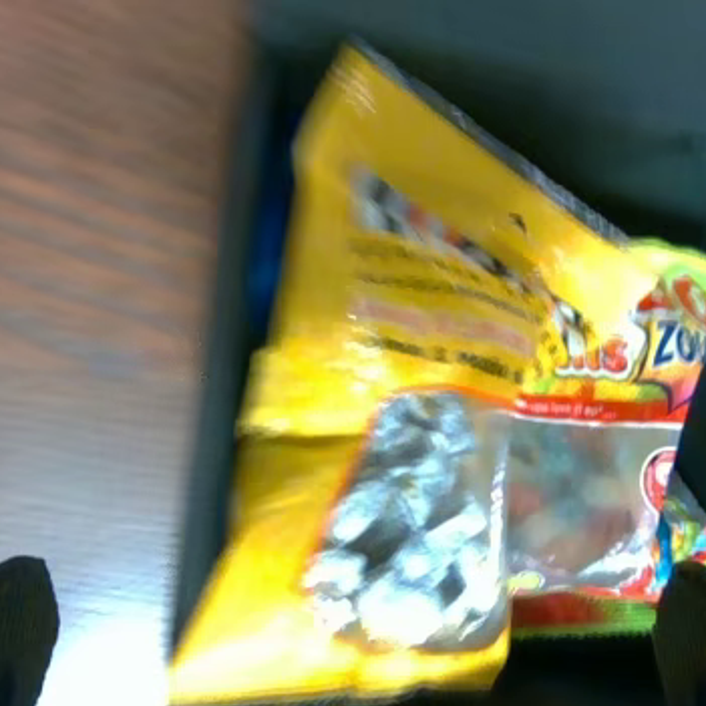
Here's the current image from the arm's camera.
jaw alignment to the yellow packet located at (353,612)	0 centimetres to the right and 5 centimetres down.
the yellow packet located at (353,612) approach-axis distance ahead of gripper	5 centimetres.
